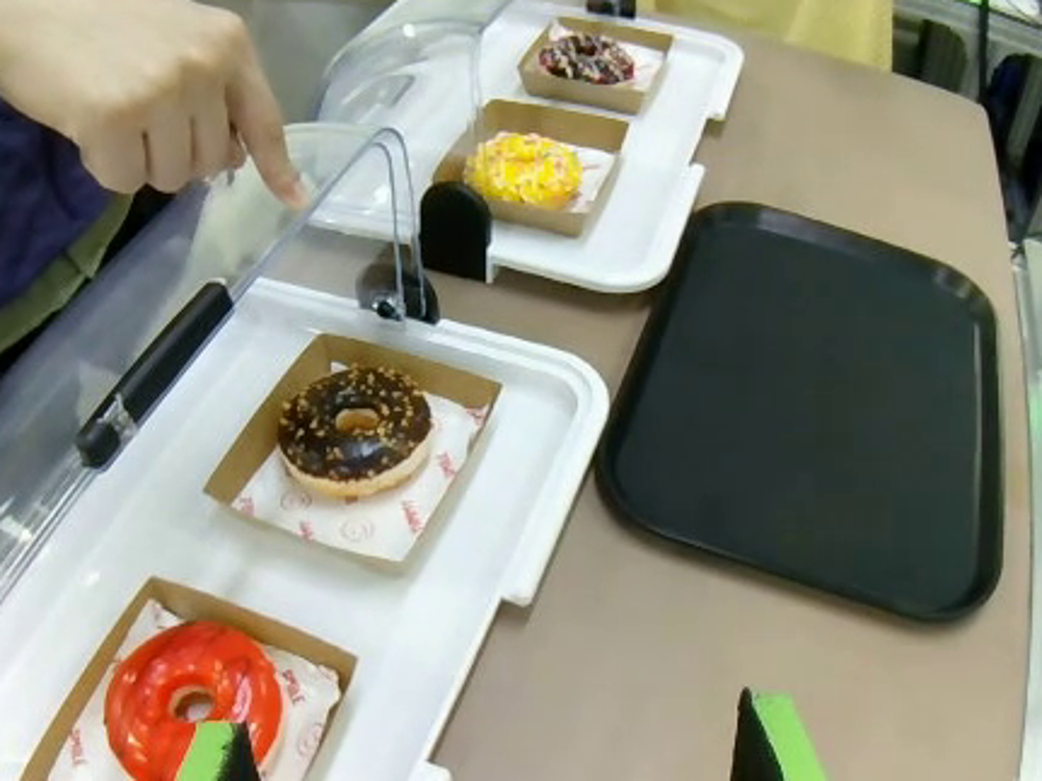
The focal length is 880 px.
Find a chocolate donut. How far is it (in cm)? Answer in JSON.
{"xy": [356, 434], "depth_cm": 51.8}
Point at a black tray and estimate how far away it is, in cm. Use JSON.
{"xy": [806, 434], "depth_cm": 53.2}
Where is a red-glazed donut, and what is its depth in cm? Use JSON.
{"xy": [194, 663], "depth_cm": 41.9}
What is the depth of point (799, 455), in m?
0.522
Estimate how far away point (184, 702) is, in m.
0.410
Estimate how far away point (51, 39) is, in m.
0.284
